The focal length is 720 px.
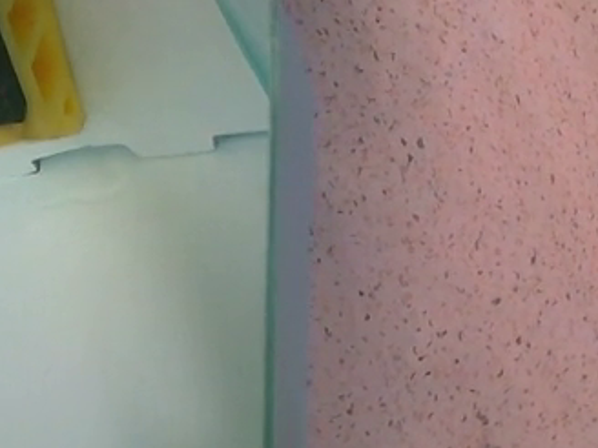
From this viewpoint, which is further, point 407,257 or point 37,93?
point 407,257

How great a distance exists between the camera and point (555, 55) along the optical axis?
1.118 feet

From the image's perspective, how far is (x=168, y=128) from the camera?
13.6cm

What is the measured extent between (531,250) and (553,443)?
0.082m

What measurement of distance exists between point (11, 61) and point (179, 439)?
6.8 cm

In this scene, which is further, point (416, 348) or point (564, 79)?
point (564, 79)

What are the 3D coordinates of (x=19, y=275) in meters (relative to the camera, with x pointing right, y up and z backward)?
(-0.056, -0.010, -0.142)

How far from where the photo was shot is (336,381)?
237 mm

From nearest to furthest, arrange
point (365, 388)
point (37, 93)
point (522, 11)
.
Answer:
point (37, 93)
point (365, 388)
point (522, 11)

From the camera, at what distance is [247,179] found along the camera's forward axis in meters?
0.136

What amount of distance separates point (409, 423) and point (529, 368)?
72mm

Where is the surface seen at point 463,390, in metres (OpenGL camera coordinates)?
(0.063, -0.063, -0.273)

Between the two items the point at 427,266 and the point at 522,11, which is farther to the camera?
the point at 522,11

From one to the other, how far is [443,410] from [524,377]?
1.94 inches

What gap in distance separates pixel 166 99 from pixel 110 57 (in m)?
0.012

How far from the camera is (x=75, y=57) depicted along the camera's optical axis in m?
0.126

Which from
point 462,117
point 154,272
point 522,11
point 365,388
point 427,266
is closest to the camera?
point 154,272

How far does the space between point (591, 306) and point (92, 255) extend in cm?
26.1

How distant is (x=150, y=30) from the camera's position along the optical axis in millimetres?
121

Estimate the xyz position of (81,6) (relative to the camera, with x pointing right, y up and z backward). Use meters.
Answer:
(-0.036, 0.036, -0.118)

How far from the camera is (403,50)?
27.9 centimetres

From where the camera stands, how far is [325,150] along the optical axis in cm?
24.8

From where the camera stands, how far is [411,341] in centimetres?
26.0
